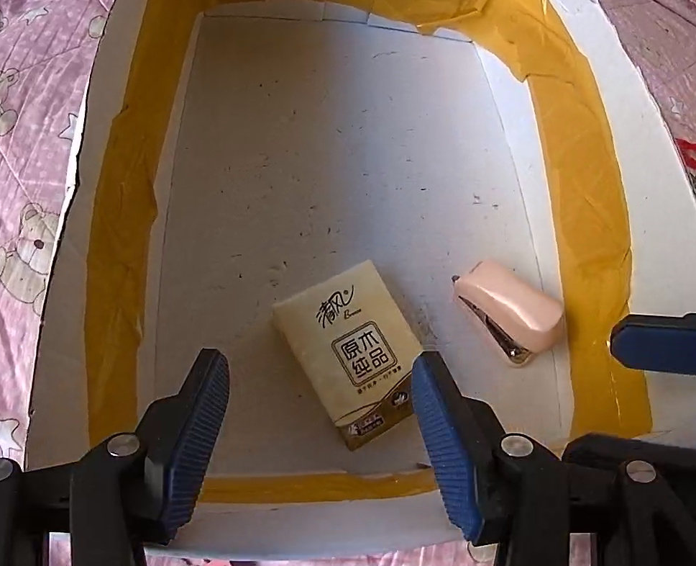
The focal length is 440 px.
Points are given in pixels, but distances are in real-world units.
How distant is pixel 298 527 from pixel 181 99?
24.6 cm

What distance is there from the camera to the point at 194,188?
0.231m

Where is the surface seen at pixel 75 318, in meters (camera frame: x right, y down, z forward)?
(-0.083, 0.013, 0.117)

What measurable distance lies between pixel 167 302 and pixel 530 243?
8.44 inches

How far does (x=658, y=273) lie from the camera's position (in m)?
0.153

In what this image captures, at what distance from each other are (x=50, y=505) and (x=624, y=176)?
0.765 feet

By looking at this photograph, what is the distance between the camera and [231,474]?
190mm

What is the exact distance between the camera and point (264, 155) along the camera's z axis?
0.246 m

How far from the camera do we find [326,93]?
0.269 m

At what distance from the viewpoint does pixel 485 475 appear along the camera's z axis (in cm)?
7.7

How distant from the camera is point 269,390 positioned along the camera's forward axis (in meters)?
0.206

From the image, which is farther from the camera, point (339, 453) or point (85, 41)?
point (85, 41)

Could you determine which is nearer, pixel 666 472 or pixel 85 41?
pixel 666 472

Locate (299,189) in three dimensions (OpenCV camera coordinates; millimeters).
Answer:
(-27, -53, 243)

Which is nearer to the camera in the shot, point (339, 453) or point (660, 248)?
point (660, 248)

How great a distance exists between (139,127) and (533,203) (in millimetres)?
230

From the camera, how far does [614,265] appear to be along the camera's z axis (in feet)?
0.607

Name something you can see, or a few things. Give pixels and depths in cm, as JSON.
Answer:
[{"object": "pink stapler", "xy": [510, 313], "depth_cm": 20.7}, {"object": "white cardboard box", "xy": [341, 133], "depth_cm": 26.2}, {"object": "beige tissue pack", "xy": [349, 356], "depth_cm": 19.4}]
